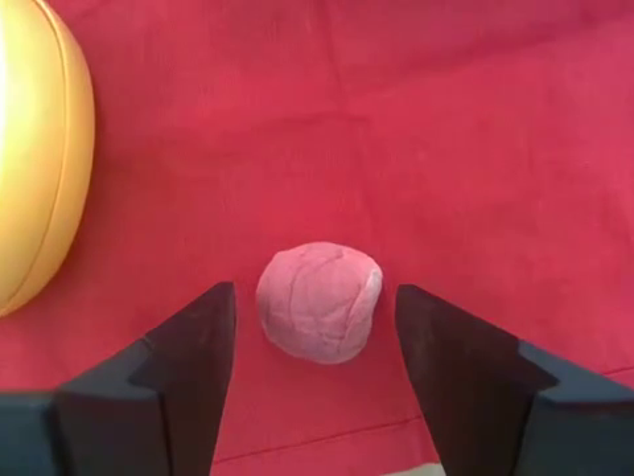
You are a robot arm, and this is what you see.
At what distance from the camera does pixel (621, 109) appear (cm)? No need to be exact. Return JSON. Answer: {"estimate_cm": 13}
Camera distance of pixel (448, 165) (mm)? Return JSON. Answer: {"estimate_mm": 126}
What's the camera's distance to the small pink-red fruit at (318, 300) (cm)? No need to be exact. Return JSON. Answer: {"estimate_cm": 11}
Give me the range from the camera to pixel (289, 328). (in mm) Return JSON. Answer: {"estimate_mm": 113}
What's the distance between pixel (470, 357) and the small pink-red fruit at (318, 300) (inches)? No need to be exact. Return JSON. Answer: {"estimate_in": 2}
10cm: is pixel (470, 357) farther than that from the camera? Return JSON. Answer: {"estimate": false}
